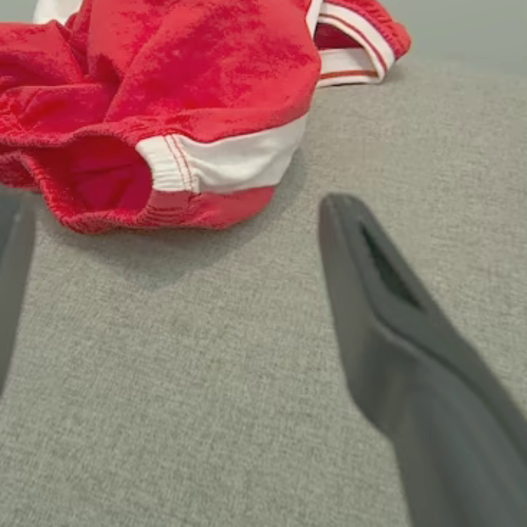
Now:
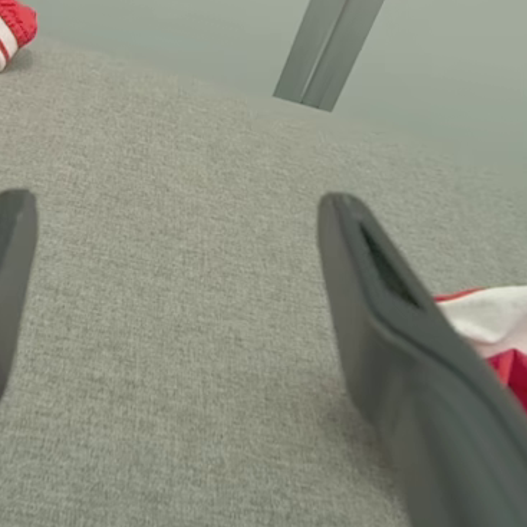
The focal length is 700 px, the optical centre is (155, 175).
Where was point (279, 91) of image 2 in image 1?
out of view
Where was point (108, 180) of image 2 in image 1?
[510, 176]
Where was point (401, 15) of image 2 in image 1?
out of view
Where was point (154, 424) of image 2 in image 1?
out of view
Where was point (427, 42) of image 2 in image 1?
out of view
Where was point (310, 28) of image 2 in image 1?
out of view
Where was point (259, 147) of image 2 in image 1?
out of view
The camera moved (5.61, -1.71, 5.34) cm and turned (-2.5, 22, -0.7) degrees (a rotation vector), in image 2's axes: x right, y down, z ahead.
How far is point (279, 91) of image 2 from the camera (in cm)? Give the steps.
Match in image 1: out of view, so can't triangulate
Estimated depth ≈ 81.6 cm
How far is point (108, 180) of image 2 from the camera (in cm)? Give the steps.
Match in image 1: (510, 176)
Lens distortion: small
With the camera's turn undone = (510, 176) rotated by (2.5, -22, 0.7) degrees = (215, 149)
Parallax in x = 215 − 108 = 107 px
Pixels from centre = 215 − 155 = 60 px
Depth = (focal length × move right − pixels from centre × move ahead) / parallax = (700 × 5.61 − 60 × 5.34) / 107 = (3927 − 320.4) / 107 = 3606.6 / 107 = 33.7 cm
